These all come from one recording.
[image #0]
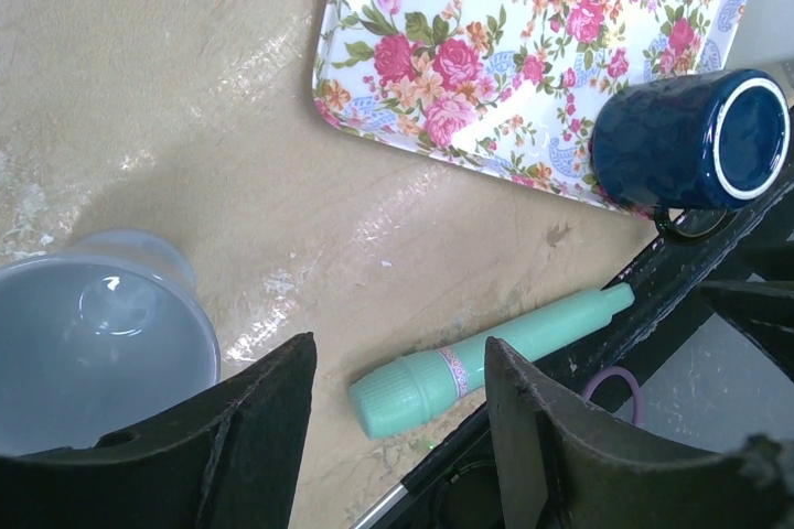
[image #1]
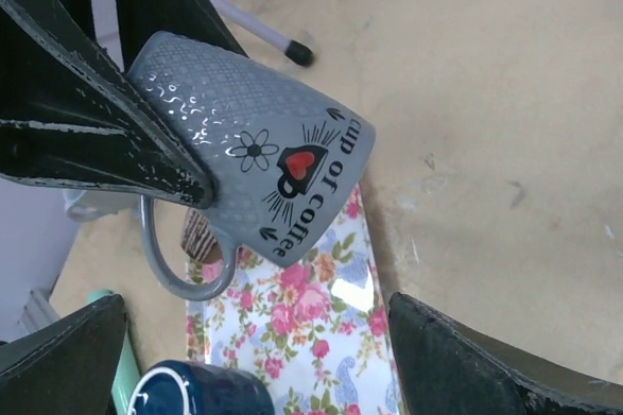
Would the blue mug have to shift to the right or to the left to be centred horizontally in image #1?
right
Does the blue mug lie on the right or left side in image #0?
right
